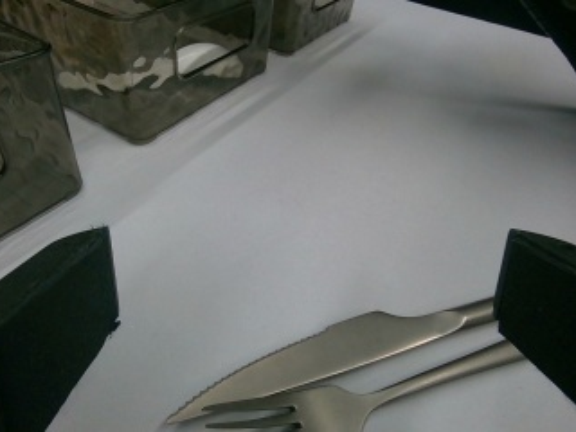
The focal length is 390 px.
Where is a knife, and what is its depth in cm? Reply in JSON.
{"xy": [377, 335], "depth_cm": 17.3}
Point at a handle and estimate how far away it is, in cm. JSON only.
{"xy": [499, 355], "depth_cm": 17.1}
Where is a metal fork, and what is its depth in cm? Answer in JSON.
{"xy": [321, 409], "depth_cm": 14.8}
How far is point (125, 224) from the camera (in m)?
0.201
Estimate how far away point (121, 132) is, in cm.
24.5
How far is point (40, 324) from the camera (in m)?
0.061
